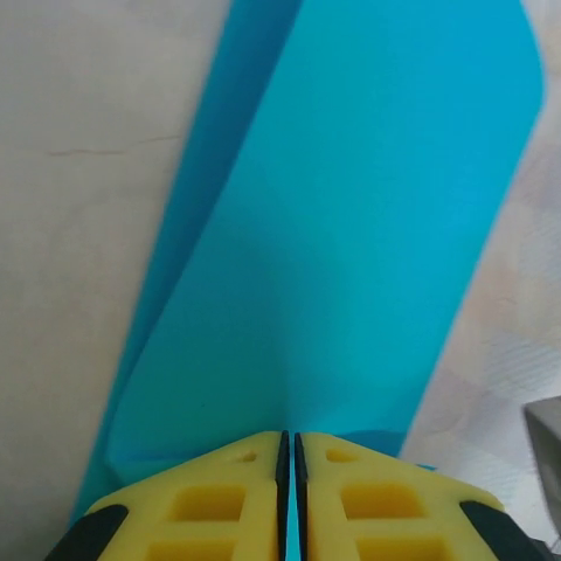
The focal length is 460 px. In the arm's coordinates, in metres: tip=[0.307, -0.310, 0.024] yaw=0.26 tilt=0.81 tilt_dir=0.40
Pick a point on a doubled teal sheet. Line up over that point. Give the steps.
Doubled teal sheet: at (309, 310)
Where the gripper would land: (272, 442)
Gap right in the image: about 0.010 m
Gap up in the image: about 0.028 m
Image right, in the arm's axes = (cos(yaw), sin(yaw)) = (cos(0.26), sin(0.26)) = (0.966, 0.257)
Image up, in the arm's axes = (-sin(yaw), cos(yaw)) = (-0.257, 0.966)
Move = gap right * image right + gap up * image up = 0.010 * (0.966, 0.257) + 0.028 * (-0.257, 0.966) = (0.002, 0.030) m
Goal = tip + move = (0.307, -0.310) + (0.002, 0.030) = (0.309, -0.280) m
Length of the move = sqrt(0.002^2 + 0.030^2) = 0.030 m
Lined up already (within 0.02 m)? 0.030 >= 0.02, so no
